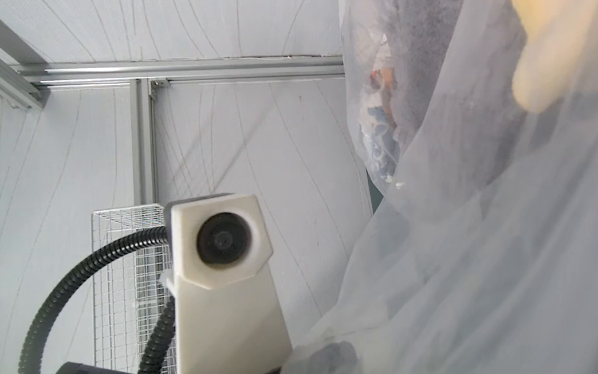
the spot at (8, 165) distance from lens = 73 cm.
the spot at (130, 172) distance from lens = 73 cm.
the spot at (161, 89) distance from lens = 76 cm.
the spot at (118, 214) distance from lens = 69 cm.
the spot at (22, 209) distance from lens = 71 cm.
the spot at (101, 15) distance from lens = 65 cm.
